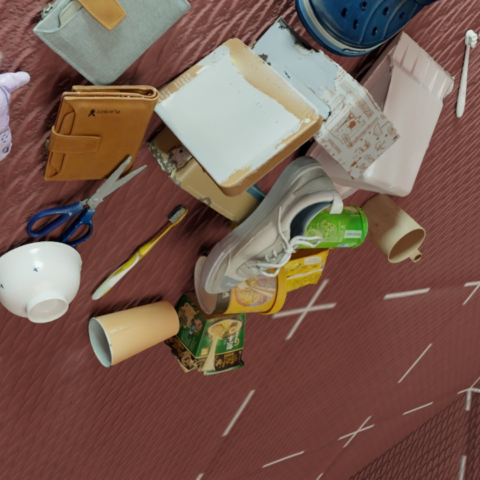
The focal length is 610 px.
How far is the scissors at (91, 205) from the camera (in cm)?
74.7
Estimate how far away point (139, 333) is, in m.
0.905
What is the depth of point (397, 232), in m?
1.094
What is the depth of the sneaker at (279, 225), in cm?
81.6
